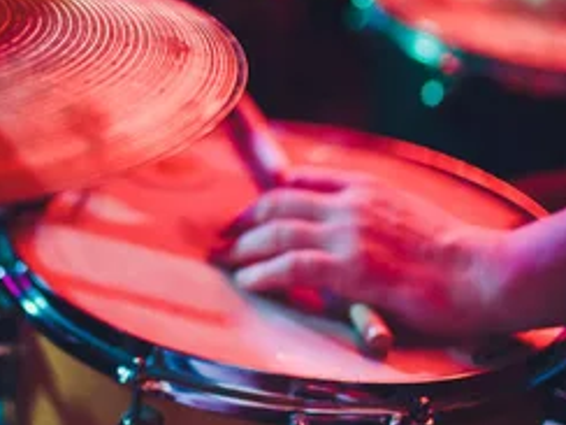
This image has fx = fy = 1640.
Need depth of the spot at pixel column 170, row 275 from the camera. Report lengths in inches.
approximately 41.5 inches
Tell me if the drum in background @ column 555, row 66 is farther away than the drum hoop @ column 263, row 384. (Y/N)
Y
Now determine: the spot at pixel column 455, row 284 or the drumstick @ column 270, row 177, which is farther from the camera?
the drumstick @ column 270, row 177
In the actual world, the drum in background @ column 555, row 66 is how far from the snare drum head @ column 200, row 303 (inches)?
approximately 18.8 inches
